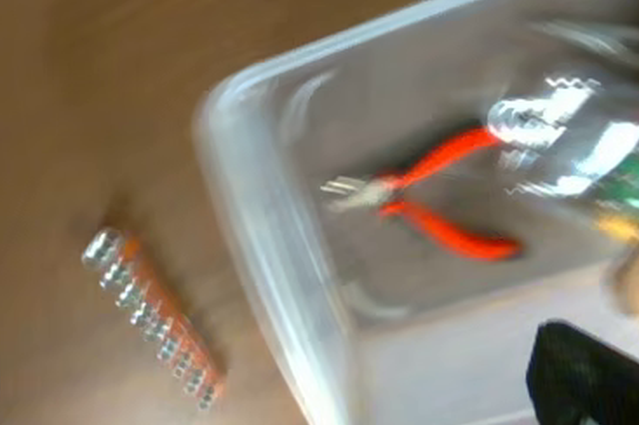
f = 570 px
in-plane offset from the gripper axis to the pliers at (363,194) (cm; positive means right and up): (5, -8)
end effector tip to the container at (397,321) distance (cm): 25
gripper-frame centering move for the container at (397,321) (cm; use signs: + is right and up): (8, -16)
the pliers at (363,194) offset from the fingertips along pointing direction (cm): 20
